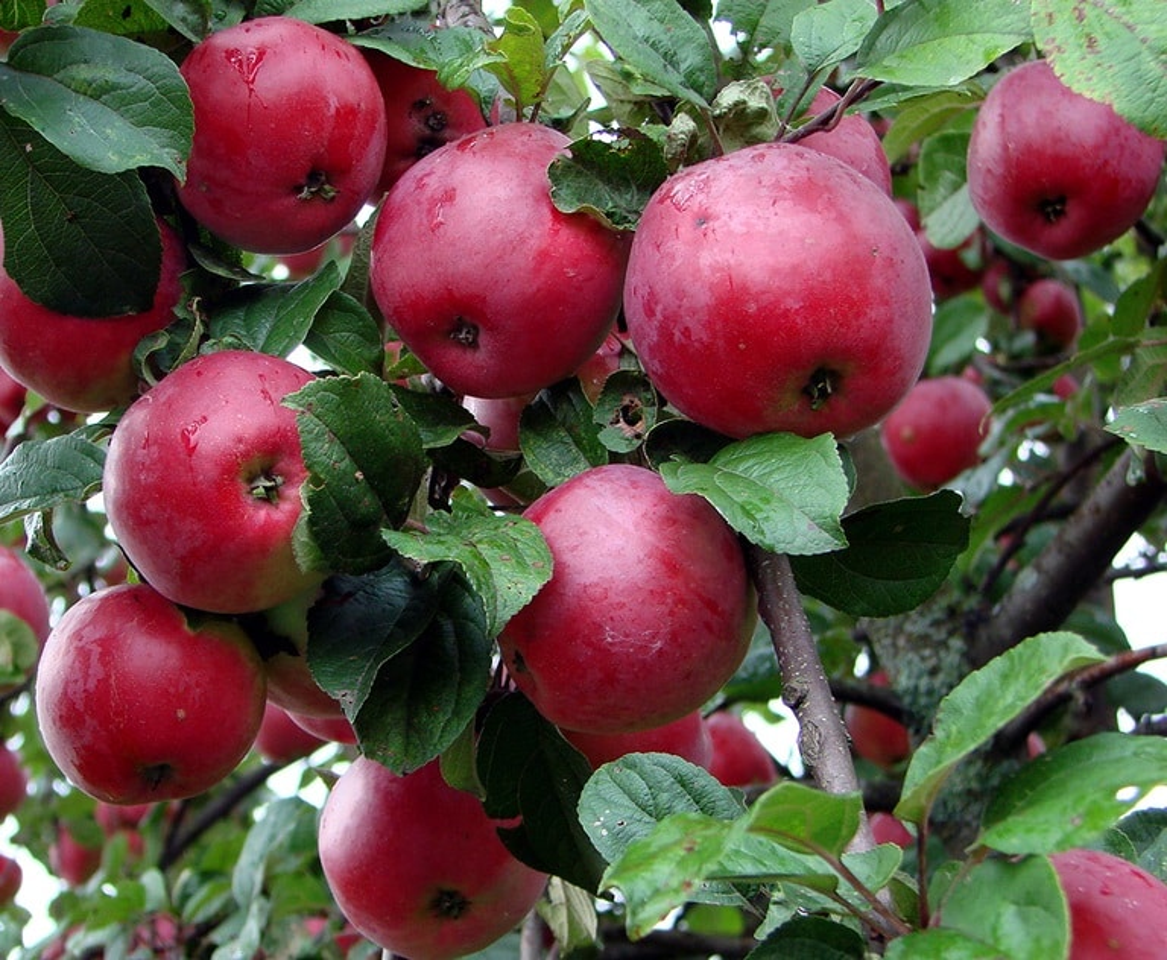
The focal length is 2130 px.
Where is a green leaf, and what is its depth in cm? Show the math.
Position in the image: (986, 710)
Edge pixels: (895, 808), (1075, 634)
Size in the image = √((1075 − 895)² + (808 − 634)²) = 250 px
Real size ≈ 5.4 cm
Depth = focal length × real size ÷ size in the image = 2130 × 5.4 ÷ 250 = 46.0 cm
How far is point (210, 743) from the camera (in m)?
0.587
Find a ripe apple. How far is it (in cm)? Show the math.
Position in the image: (777, 295)
Edge pixels: (640, 225), (923, 365)
Size in the image = √((923 − 640)² + (365 − 225)²) = 316 px
Real size ≈ 7.9 cm
Depth = focal length × real size ÷ size in the image = 2130 × 7.9 ÷ 316 = 53.2 cm
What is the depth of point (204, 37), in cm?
60.9
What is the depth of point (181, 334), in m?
0.601
